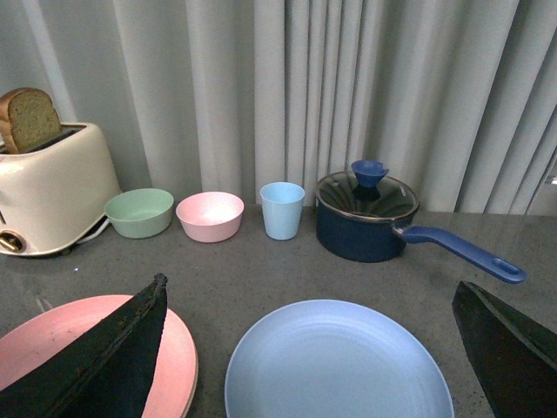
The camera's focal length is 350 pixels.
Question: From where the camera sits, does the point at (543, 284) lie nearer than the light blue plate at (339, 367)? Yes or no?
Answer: No

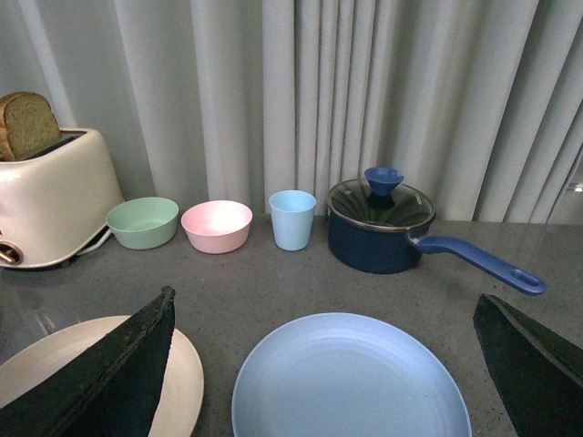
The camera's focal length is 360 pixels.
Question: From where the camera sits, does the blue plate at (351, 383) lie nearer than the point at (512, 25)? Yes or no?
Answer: Yes

